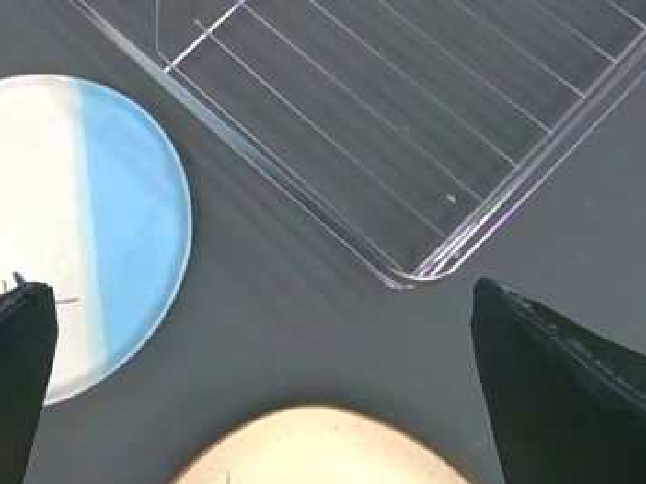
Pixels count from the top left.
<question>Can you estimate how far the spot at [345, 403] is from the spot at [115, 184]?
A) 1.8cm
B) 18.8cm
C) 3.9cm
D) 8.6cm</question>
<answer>B</answer>
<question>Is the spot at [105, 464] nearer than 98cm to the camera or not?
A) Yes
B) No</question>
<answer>A</answer>
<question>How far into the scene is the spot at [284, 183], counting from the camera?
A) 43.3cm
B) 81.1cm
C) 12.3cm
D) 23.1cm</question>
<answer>A</answer>
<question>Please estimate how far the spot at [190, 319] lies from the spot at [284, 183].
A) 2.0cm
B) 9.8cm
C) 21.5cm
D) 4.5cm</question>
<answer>B</answer>
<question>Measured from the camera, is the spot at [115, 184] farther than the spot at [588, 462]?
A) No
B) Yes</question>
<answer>B</answer>
